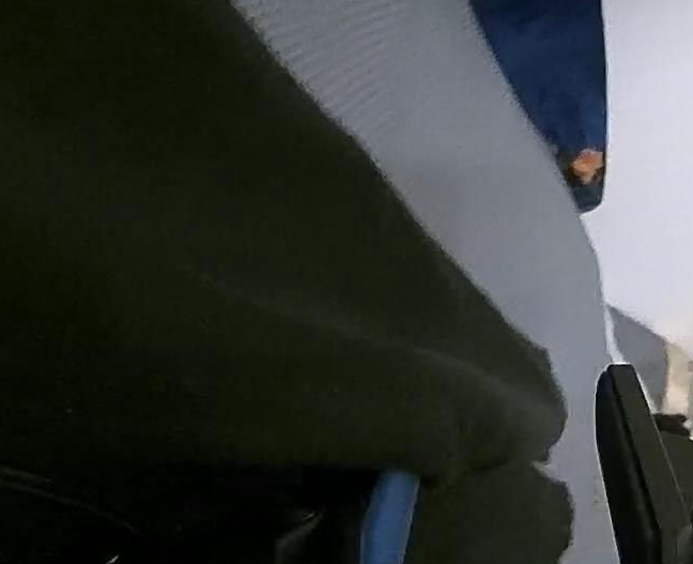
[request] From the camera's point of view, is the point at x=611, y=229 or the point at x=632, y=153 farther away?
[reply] The point at x=611, y=229.
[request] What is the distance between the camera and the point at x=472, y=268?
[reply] 37.8 centimetres.
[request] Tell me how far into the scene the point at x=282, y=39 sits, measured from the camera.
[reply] 24.0 centimetres.
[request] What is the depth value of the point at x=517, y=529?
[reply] 33.9 centimetres.
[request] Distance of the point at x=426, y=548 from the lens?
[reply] 25.1 centimetres.
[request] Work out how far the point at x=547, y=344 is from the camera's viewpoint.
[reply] 49.0 centimetres.
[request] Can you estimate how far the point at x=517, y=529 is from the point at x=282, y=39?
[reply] 27.5 centimetres.
